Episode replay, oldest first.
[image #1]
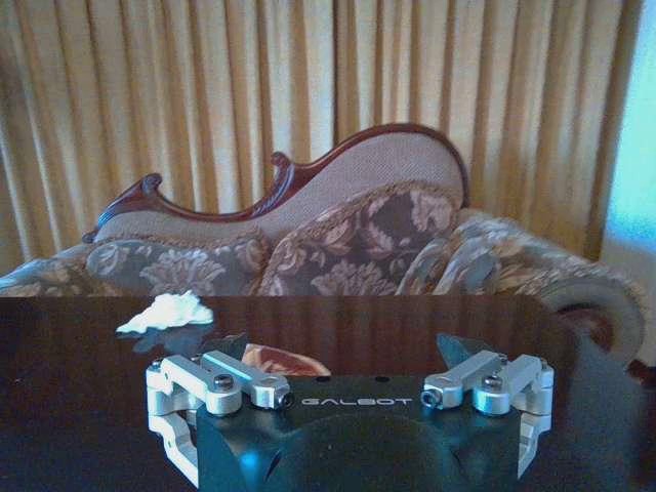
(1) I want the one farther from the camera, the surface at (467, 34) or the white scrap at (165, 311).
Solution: The surface at (467, 34)
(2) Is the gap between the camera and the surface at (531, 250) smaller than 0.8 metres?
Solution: Nope
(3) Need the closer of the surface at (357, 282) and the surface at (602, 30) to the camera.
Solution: The surface at (357, 282)
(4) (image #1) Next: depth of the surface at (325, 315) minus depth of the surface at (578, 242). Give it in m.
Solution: Approximately -1.80 metres
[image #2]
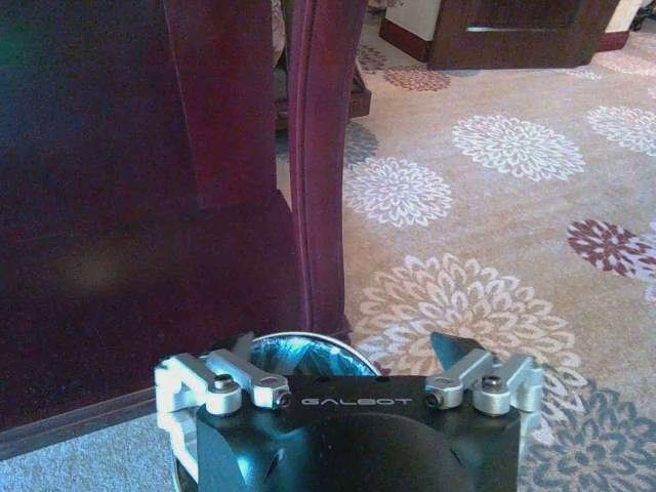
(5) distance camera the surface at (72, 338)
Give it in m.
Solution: Approximately 0.69 metres
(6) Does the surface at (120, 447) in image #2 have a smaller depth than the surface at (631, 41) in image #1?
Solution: Yep
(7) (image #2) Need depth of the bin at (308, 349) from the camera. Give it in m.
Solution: Approximately 0.49 metres
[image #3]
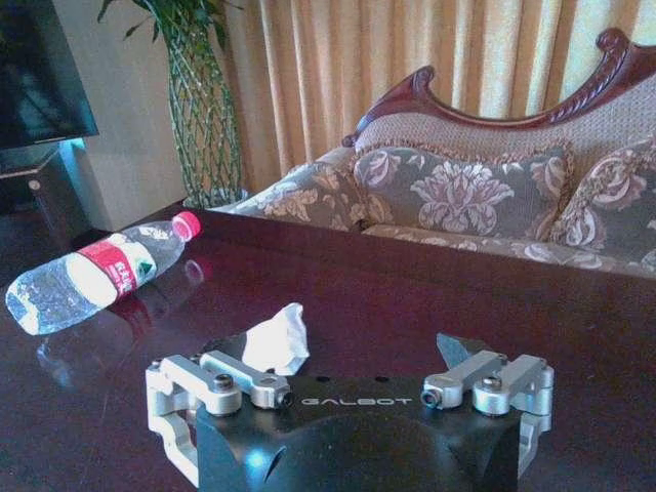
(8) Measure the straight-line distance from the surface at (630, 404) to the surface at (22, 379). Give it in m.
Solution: Approximately 0.46 metres
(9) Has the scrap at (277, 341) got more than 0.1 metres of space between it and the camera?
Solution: Yep
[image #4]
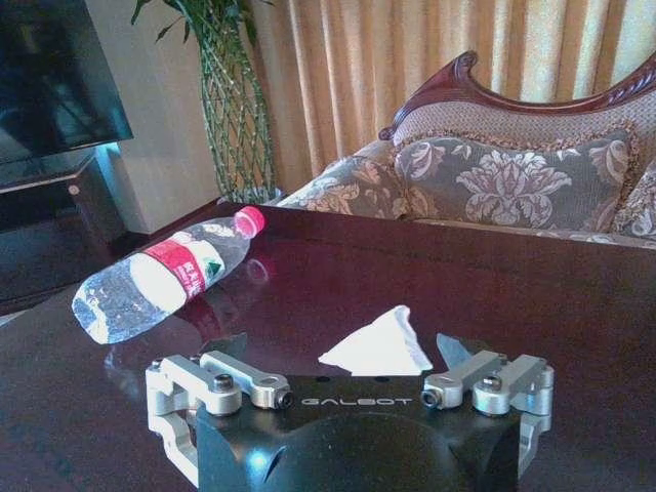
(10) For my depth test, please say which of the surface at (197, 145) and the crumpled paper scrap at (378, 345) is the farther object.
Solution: The surface at (197, 145)
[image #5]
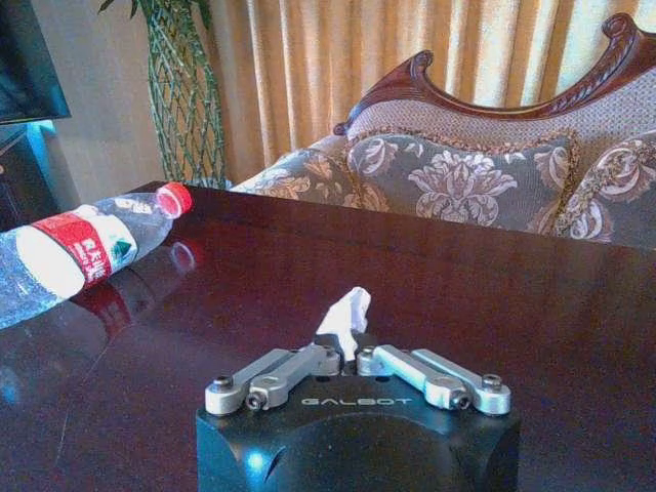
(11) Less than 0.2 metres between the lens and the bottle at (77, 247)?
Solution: Nope
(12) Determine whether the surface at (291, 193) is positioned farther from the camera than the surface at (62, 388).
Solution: Yep
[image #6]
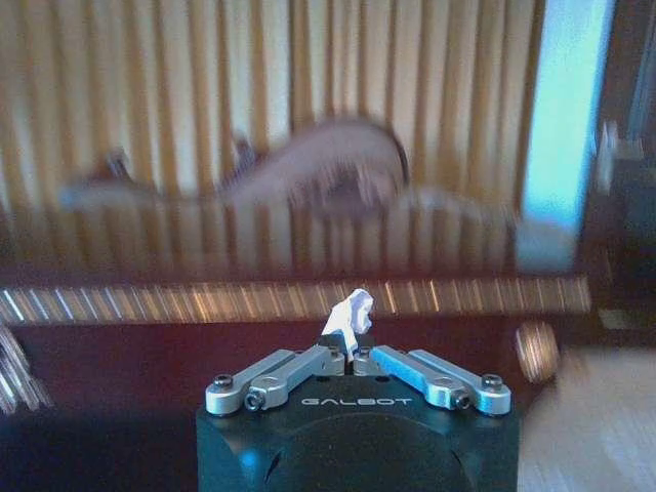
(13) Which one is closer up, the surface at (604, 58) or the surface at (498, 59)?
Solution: The surface at (604, 58)
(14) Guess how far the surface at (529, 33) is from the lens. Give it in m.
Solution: Approximately 2.42 metres
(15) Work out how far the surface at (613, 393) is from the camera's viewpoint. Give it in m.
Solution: Approximately 1.54 metres
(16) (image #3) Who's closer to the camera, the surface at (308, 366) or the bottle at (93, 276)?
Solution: The surface at (308, 366)
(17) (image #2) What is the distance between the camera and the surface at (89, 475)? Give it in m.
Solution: Approximately 0.60 metres
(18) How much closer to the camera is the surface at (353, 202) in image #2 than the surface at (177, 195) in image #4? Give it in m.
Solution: 1.53 metres
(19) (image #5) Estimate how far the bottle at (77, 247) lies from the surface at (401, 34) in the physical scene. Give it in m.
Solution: Approximately 1.97 metres
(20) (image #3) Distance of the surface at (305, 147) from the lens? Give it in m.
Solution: Approximately 2.46 metres
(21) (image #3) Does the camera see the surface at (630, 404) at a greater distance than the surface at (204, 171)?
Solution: Nope
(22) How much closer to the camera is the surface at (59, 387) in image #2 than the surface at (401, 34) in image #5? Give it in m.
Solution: 1.26 metres
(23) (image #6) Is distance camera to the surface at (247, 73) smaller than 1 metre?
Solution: Nope
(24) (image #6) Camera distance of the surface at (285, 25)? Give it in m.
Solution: Approximately 2.24 metres
